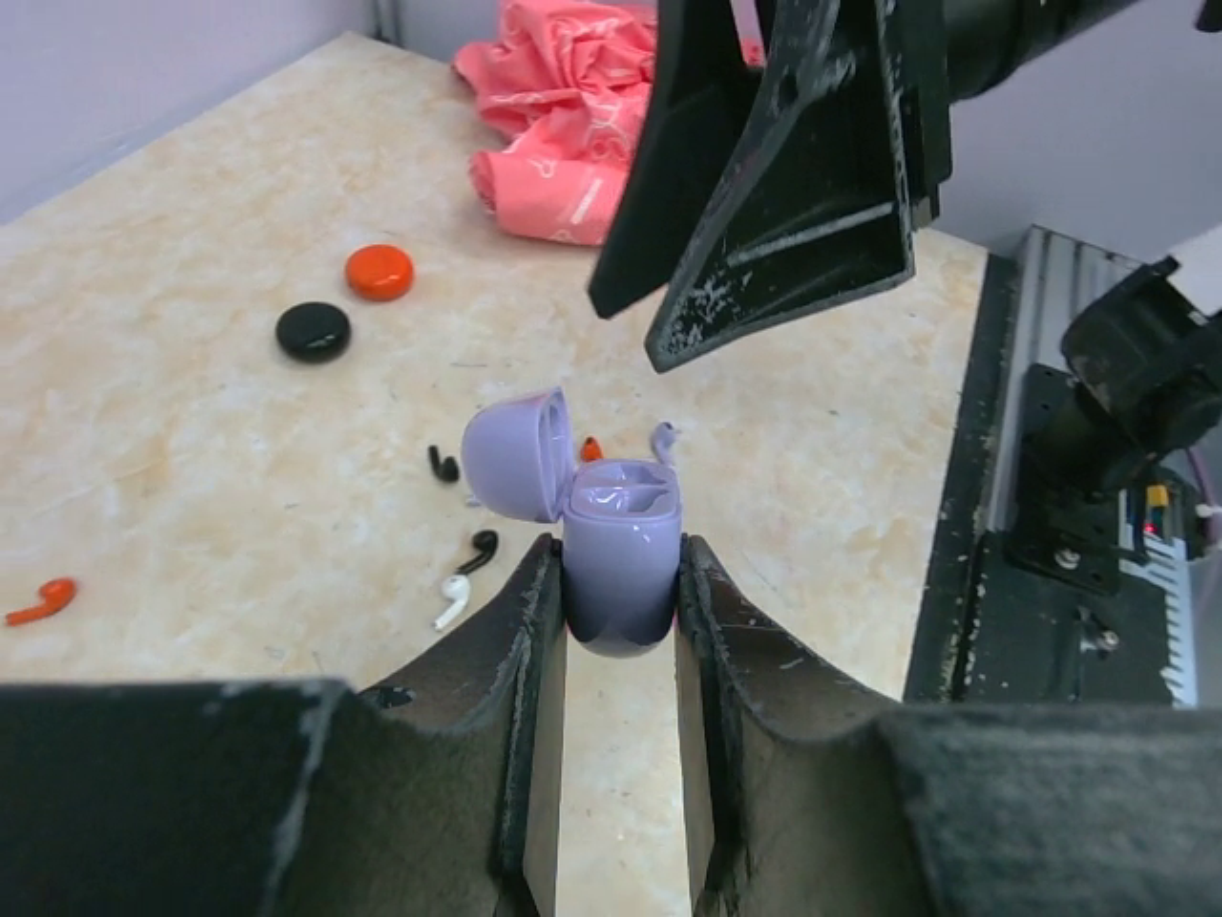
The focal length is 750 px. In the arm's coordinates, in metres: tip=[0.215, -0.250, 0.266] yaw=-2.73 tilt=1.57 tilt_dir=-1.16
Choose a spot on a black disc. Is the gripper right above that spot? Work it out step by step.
Black disc: at (312, 331)
Where the gripper would land: (625, 555)
Gap right in the image: about -0.199 m
Gap up in the image: about 0.304 m
Image right, in the arm's axes = (cos(yaw), sin(yaw)) = (cos(-2.73), sin(-2.73)) = (-0.916, -0.400)
Image up, in the arm's axes = (-sin(yaw), cos(yaw)) = (0.400, -0.916)
Move = gap right * image right + gap up * image up = -0.199 * (-0.916, -0.400) + 0.304 * (0.400, -0.916) = (0.304, -0.199) m
Target = tip + move = (0.215, -0.250) + (0.304, -0.199) = (0.519, -0.449) m
Distance to move = sqrt(0.304^2 + (-0.199)^2) = 0.363 m
Lined up (within 0.02 m)? 0.363 >= 0.02, so no
